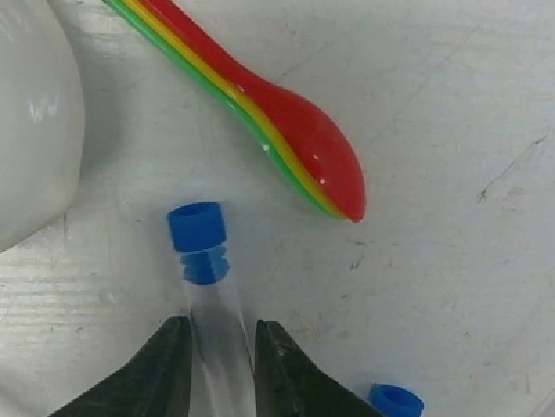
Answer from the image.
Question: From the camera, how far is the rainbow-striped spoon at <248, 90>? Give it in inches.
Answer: 5.2 inches or so.

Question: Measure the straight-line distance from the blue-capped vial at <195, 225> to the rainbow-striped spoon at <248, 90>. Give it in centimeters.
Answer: It's about 3.2 centimeters.

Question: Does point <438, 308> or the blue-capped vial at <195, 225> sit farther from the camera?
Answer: That's point <438, 308>.

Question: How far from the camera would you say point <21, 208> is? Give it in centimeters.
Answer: It's about 11.6 centimeters away.

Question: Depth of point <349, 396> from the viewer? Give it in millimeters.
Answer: I'd say 93 millimeters.

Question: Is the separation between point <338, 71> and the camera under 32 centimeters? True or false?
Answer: true

